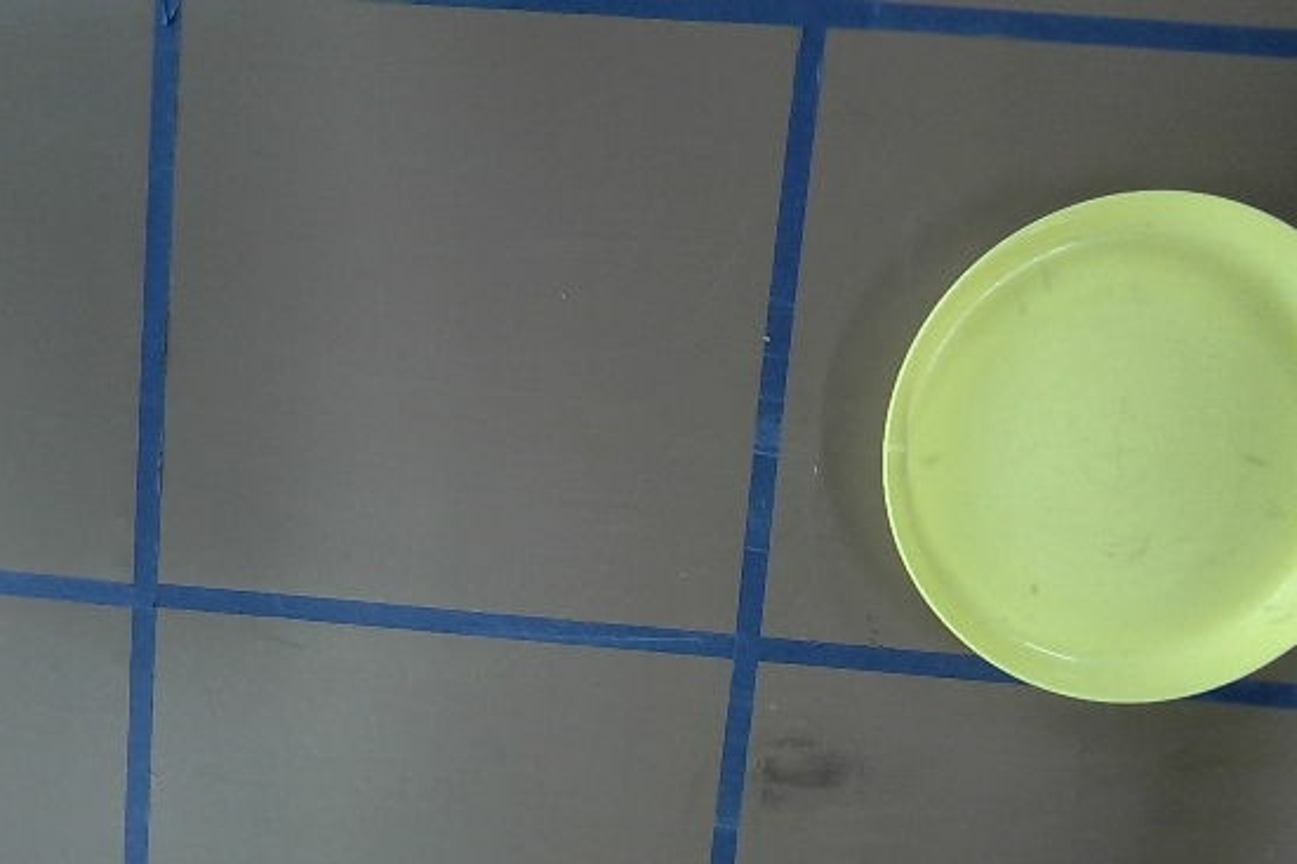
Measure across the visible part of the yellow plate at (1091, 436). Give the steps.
Physical size ≈ 18.1 cm
Opposite edges: (1089, 201), (1089, 698)
Size in pixels = 698 - 201 = 497 px
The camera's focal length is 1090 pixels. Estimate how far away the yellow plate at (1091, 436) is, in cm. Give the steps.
Distance from the camera = focal length × physical size / size in pixels = 1090 × 18.1 / 497 = 39.7 cm
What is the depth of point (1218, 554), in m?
0.408
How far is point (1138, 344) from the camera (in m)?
0.400
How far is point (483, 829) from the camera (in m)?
0.447
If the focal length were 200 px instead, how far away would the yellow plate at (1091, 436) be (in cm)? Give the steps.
Distance from the camera = focal length × physical size / size in pixels = 200 × 18.1 / 497 = 7.3 cm
